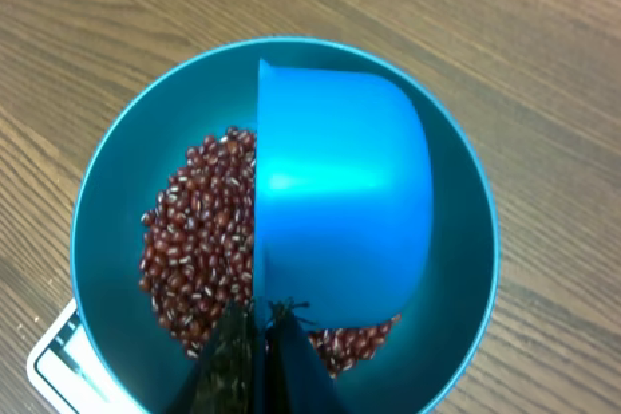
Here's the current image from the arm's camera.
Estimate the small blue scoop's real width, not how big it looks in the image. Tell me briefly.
Something like 4.6cm.
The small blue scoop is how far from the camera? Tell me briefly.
About 10.6cm from the camera.
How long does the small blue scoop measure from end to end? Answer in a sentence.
It's about 7.3cm long.
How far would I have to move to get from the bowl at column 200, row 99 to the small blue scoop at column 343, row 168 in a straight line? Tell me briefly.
About 12.1cm, straight-line.
